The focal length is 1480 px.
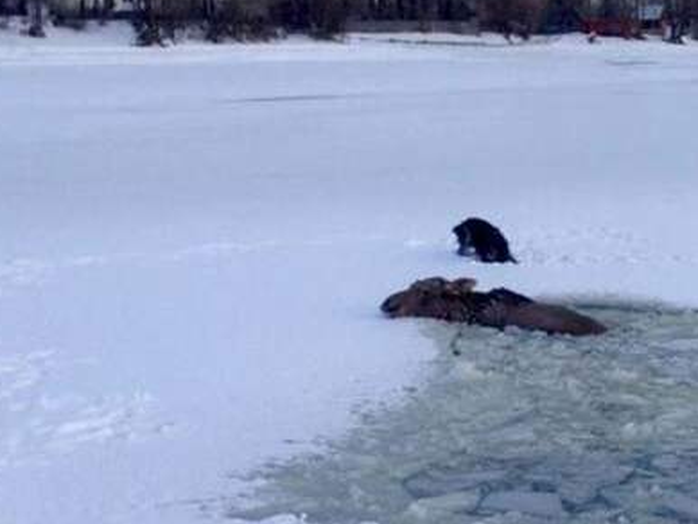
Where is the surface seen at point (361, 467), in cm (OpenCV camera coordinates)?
(5, 84, 605)

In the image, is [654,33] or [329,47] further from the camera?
[654,33]

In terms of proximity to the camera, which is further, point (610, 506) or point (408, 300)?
point (408, 300)

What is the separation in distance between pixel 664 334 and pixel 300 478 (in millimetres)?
3306

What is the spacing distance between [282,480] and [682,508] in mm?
1560

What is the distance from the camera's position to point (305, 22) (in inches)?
1874

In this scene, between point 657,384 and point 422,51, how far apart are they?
35.6 meters

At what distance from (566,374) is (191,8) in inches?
1596

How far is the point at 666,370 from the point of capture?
763 cm

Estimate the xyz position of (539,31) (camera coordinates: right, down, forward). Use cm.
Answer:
(771, -934, 6031)

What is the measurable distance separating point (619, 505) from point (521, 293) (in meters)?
4.38

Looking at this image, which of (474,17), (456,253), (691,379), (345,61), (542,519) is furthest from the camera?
(474,17)

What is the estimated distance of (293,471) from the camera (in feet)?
19.8

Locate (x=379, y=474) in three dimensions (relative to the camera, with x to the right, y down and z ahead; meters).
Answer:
(0.12, 0.86, 5.95)

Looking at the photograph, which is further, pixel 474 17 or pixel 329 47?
pixel 474 17

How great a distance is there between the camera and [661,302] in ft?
31.3

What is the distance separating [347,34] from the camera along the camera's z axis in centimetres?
4741

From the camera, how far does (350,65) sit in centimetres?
3570

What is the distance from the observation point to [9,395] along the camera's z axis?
7.11m

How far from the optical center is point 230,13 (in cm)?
4478

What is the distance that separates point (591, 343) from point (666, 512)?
2803 mm

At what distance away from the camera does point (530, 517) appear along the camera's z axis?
5441mm

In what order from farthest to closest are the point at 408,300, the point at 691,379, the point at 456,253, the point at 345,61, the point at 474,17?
1. the point at 474,17
2. the point at 345,61
3. the point at 456,253
4. the point at 408,300
5. the point at 691,379
